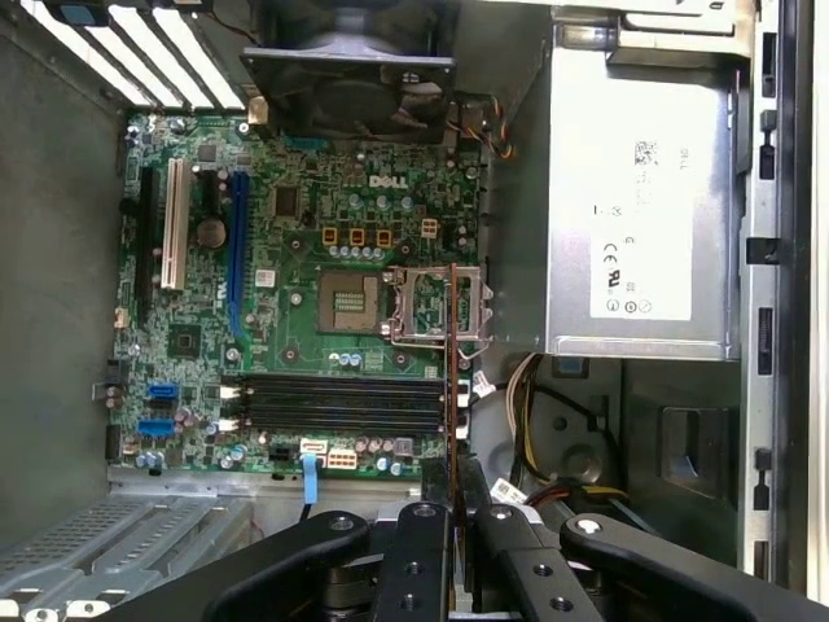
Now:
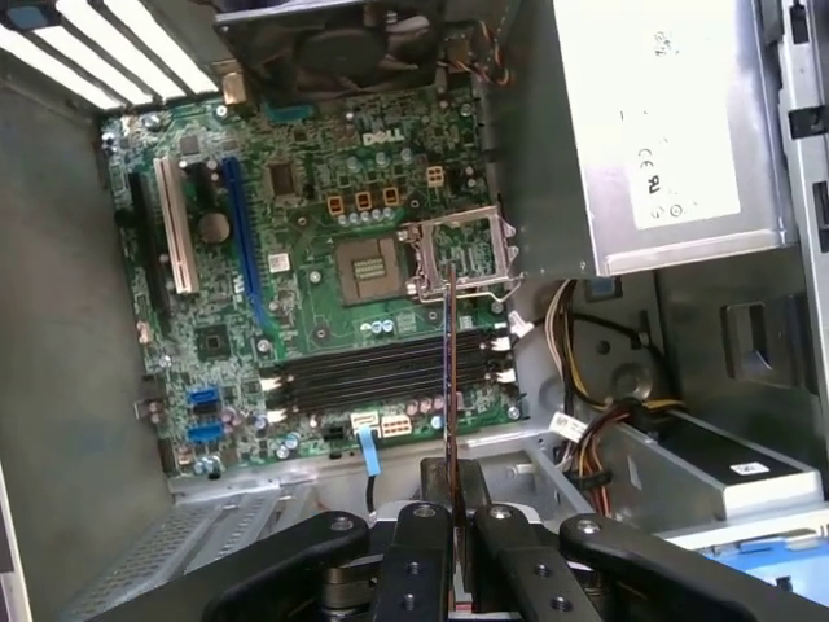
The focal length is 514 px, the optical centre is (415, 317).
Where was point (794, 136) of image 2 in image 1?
[749, 261]
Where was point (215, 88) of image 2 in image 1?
[242, 107]
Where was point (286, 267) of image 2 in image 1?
[271, 284]
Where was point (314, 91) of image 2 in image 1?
[327, 128]
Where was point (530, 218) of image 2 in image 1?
[507, 285]
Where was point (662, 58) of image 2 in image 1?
[641, 166]
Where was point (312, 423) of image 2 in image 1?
[262, 439]
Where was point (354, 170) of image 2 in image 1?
[354, 207]
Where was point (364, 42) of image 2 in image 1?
[379, 95]
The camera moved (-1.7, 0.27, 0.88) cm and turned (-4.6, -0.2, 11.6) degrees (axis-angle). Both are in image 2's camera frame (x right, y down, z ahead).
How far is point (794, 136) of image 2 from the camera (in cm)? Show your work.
In image 1: (749, 261)
Lens distortion: small
Without the rotation = (749, 261) rotated by (4.6, 0.2, -11.6) degrees = (735, 151)
Disparity in x = 735 - 794 = -59 px
Pixels from centre = 735 - 415 = 320 px
Depth = (focal length × move right - pixels from centre × move ahead) / disparity = (514 × (-1.7) - 320 × 0.88) / (-59) = (-873.8 - 281.6) / (-59) = -1155.4 / (-59) = 19.6 cm
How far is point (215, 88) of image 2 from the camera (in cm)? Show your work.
In image 1: (242, 107)
Lens distortion: small
Without the rotation = (242, 107) rotated by (4.6, 0.2, -11.6) degrees = (194, 99)
Disparity in x = 194 - 215 = -21 px
Pixels from centre = 194 - 415 = -221 px
Depth = (focal length × move right - pixels from centre × move ahead) / disparity = (514 × (-1.7) - (-221) × 0.88) / (-21) = (-873.8 - (-194.48)) / (-21) = -679.32 / (-21) = 32.3 cm
